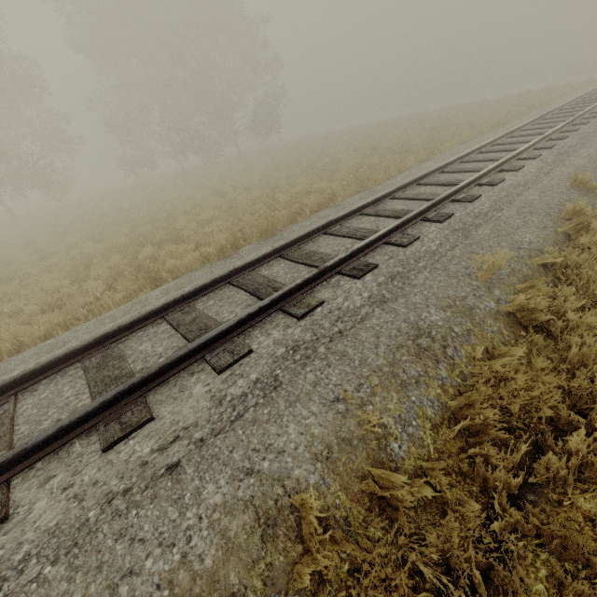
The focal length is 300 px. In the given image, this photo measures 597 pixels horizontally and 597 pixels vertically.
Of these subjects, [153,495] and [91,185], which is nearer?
[153,495]

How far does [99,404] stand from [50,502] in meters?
0.84

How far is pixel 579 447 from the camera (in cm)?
236

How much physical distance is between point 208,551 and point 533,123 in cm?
1709

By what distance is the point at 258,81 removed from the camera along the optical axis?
30281mm

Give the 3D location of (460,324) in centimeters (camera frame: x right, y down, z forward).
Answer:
(194, 31, 357)

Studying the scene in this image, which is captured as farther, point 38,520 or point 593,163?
point 593,163

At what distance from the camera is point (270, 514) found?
7.40ft

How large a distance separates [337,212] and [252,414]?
6.56 m

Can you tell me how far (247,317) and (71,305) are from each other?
18.1 ft

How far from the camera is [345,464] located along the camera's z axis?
8.24 ft

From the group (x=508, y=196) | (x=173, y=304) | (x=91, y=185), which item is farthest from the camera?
(x=91, y=185)

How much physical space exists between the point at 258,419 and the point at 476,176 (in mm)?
7377

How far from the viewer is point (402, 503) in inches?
87.4

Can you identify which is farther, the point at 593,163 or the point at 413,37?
the point at 413,37

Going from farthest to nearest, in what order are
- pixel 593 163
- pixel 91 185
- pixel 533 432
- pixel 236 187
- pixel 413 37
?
pixel 413 37 → pixel 91 185 → pixel 236 187 → pixel 593 163 → pixel 533 432

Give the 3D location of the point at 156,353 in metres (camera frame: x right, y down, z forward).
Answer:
(-1.92, 0.73, 4.02)

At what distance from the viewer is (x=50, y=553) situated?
224 cm

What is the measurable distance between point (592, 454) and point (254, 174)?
19.6 metres

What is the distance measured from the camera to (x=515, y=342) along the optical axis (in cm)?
358

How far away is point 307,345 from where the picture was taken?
11.8 feet
